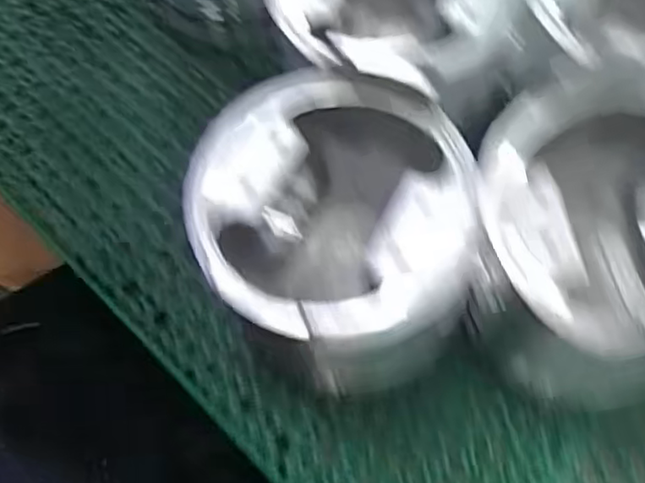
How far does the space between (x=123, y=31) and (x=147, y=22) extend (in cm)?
1.5

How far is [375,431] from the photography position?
291 millimetres

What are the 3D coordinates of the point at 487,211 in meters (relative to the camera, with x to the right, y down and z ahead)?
(0.055, -0.010, 0.220)

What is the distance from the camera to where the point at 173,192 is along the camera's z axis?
34.8 centimetres

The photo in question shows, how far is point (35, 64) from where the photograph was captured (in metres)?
0.388

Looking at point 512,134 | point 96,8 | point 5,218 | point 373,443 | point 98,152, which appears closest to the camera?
point 512,134

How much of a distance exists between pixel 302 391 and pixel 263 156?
0.378 feet

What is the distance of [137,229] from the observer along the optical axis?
13.36 inches

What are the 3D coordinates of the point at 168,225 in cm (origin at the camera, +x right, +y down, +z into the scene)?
(-7.7, -0.8, 34.3)

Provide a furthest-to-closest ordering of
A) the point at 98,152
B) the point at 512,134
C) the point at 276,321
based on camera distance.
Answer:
the point at 98,152, the point at 512,134, the point at 276,321

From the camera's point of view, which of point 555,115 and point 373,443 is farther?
point 373,443

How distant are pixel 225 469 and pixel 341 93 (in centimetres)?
37.0

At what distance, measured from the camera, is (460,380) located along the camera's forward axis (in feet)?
0.962

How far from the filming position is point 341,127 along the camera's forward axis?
25.9cm

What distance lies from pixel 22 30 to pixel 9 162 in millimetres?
86

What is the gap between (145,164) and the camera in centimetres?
35.6

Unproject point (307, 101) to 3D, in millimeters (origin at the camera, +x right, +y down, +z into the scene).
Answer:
(-5, -51, 245)

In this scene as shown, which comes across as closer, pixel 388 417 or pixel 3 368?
pixel 388 417

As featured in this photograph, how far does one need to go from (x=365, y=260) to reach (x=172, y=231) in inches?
5.92

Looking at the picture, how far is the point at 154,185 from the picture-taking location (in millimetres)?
351

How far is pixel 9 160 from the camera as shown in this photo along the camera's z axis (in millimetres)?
365

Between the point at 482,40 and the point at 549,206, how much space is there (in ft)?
0.241

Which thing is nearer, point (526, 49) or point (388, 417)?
point (526, 49)
